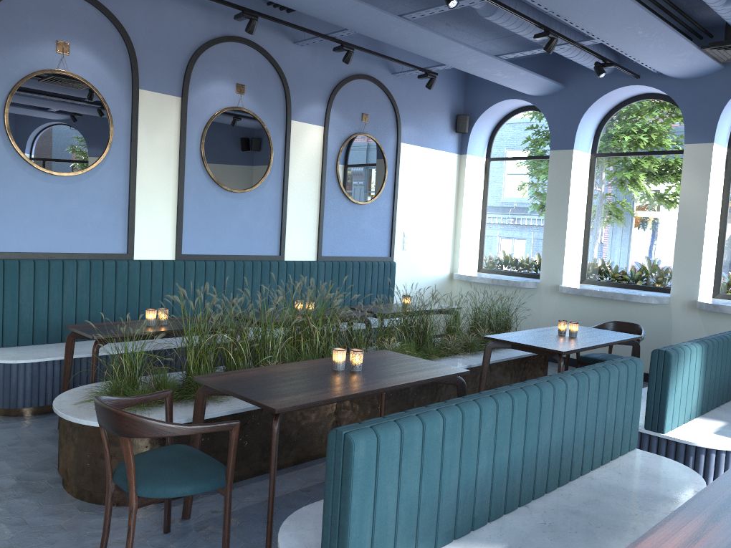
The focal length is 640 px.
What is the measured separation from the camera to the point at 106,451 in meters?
2.73

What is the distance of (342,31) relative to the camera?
6.28 m

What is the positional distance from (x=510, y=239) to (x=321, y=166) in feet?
10.6

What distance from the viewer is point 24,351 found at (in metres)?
4.94

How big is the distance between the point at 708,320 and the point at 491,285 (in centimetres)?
274

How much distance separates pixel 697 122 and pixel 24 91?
6540 mm

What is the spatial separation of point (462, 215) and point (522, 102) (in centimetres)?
173

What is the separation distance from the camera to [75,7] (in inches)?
206

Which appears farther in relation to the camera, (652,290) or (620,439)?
(652,290)

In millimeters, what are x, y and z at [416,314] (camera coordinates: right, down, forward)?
(439, 355, 5526)

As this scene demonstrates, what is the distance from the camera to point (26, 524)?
3.16 m

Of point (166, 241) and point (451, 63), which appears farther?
point (451, 63)

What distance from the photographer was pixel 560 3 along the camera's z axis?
493cm

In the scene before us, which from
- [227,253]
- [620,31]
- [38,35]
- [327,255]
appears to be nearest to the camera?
[38,35]

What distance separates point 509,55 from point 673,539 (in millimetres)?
5917

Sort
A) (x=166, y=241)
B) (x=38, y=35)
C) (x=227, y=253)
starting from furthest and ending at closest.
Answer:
(x=227, y=253) → (x=166, y=241) → (x=38, y=35)

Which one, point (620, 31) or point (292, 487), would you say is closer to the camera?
point (292, 487)

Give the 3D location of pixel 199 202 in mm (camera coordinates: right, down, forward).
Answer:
(-1620, -700, 6203)

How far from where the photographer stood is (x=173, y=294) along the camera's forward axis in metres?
6.02

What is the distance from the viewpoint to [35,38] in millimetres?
5040

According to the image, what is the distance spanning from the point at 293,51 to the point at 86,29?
2.21 m

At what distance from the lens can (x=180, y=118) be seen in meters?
5.98

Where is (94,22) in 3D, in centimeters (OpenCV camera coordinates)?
(-228, -212, 535)
